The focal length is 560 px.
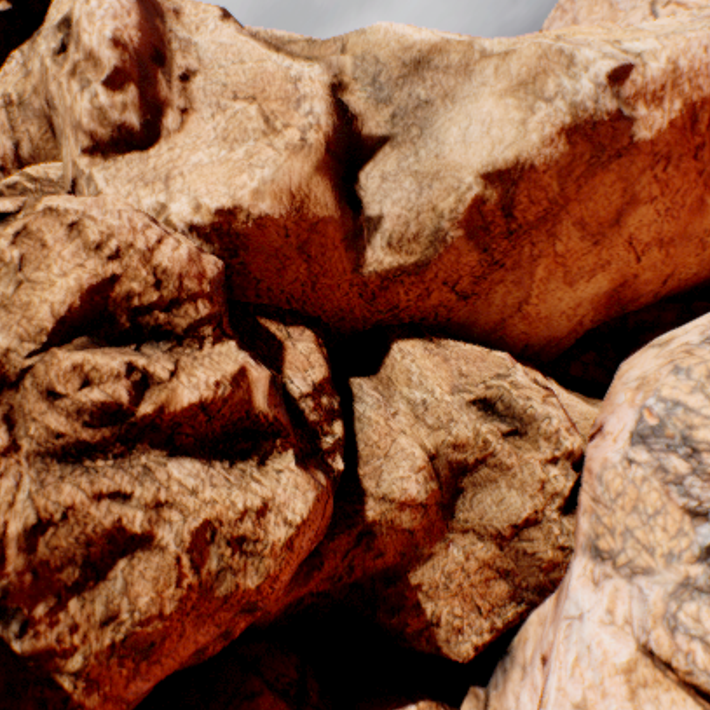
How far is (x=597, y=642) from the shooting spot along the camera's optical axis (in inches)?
283

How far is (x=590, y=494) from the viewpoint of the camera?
845 cm

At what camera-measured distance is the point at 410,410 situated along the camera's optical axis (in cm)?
927

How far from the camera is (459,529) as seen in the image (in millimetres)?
9753

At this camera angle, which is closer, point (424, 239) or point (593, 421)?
point (424, 239)

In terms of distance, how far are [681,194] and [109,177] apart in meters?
8.44

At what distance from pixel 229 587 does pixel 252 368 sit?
2.87 m

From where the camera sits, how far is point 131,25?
7.68m

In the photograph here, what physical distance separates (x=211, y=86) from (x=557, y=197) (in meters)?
5.54

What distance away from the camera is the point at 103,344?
6.87 meters

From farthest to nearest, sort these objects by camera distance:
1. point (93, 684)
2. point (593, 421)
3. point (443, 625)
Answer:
1. point (443, 625)
2. point (593, 421)
3. point (93, 684)

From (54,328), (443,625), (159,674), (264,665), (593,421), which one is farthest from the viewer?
(264,665)

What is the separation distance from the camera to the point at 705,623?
652 cm

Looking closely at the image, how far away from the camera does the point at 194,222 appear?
7.53 metres

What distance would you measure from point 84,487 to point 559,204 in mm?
7488

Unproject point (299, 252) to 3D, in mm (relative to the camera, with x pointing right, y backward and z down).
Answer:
(-859, -8219, -1564)

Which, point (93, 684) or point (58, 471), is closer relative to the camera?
point (58, 471)

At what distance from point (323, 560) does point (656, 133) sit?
8.10m

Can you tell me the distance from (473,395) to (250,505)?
13.1 feet

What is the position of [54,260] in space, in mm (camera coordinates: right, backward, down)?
(-3692, -6502, -1168)

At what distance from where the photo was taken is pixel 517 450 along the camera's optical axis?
9073 millimetres

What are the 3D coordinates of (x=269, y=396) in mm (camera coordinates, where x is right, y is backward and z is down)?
(-1198, -7637, 548)

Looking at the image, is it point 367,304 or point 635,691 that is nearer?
point 635,691
